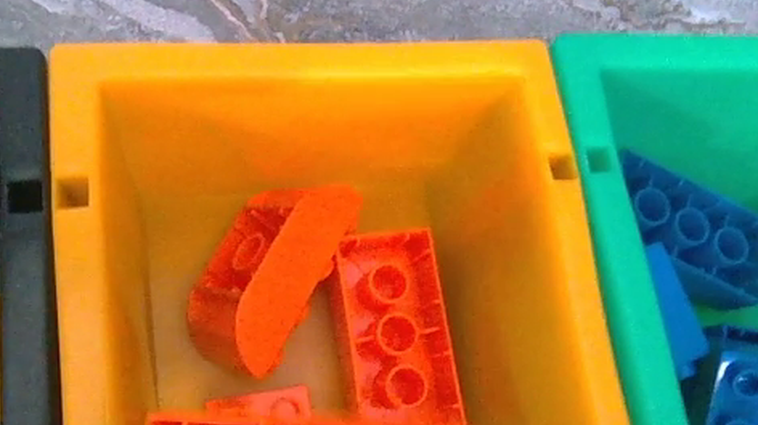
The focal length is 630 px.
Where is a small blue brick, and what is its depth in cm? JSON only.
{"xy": [686, 339], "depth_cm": 19.5}
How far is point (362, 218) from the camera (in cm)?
21.7
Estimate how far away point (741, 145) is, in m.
0.211
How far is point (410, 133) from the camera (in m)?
0.176
